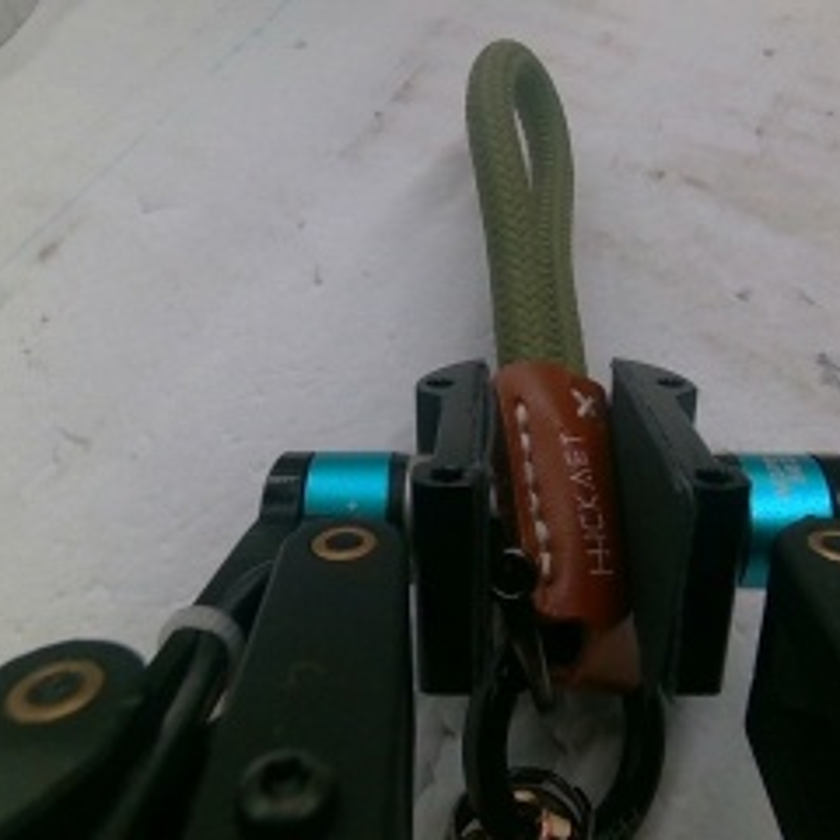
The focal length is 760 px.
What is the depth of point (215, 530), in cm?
10.9
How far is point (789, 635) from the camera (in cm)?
6.8
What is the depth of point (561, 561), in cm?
8.3
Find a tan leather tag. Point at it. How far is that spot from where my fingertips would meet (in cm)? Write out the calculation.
Where the fingertips would meet: pixel (548, 470), depth ≈ 11.4 cm
Tan leather tag: pixel (558, 491), depth ≈ 8.7 cm
Forward = object depth - fingertip depth = 8.7 - 11.4 = -2.7 cm
Right of the fingertips ≈ -0.1 cm
Down from the fingertips ≈ 0.1 cm
Straight-line distance = √(forward² + right² + down²) = √((-2.7)² + (-0.1)² + 0.1²) = 2.7 cm
